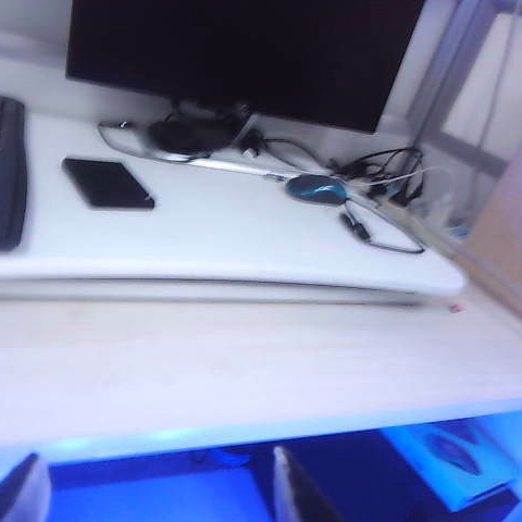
Please tell me how long the mouse near (309, 187) is. Use inches.
approx. 3.6 in
how wide would u say the mouse near (309, 187) is
Use inches.
approx. 1.7 in
